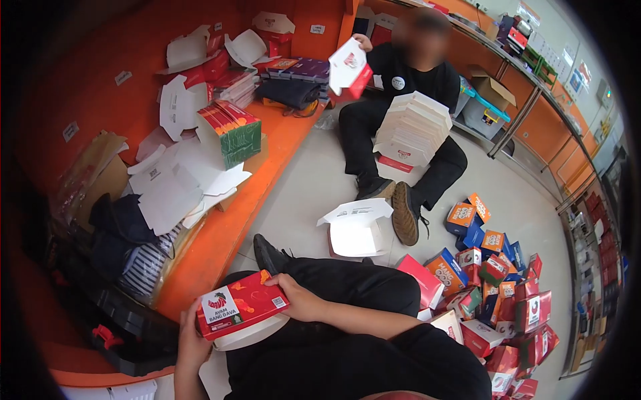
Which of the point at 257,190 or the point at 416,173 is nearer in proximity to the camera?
the point at 257,190

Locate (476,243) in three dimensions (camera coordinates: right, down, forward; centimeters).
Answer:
(73.3, 16.8, 75.3)

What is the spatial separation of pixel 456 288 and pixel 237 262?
2.686ft

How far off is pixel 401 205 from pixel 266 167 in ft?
1.80

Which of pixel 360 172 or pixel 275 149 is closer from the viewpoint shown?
pixel 275 149

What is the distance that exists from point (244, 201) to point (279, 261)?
0.706ft

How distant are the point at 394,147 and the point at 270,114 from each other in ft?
1.92

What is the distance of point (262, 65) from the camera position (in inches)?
34.00

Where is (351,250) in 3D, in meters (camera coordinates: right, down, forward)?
(0.109, 0.150, 0.708)

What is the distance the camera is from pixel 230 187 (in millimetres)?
478

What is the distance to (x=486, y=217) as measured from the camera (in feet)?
2.75

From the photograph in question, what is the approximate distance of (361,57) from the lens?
59.8 cm

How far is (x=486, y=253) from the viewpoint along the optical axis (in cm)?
71.5

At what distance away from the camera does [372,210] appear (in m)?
0.72

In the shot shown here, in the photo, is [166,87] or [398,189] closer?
[166,87]

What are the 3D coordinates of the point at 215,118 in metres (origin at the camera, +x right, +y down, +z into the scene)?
(-0.266, -0.228, 0.442)

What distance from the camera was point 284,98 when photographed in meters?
0.81

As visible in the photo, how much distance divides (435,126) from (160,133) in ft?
3.53

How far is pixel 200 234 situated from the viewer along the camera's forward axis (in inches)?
20.06

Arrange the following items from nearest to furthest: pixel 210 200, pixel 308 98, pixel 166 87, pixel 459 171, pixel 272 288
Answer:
pixel 272 288 < pixel 210 200 < pixel 166 87 < pixel 308 98 < pixel 459 171

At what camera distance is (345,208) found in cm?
69.1

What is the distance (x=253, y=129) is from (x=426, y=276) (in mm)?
673

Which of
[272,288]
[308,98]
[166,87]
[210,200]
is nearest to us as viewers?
[272,288]
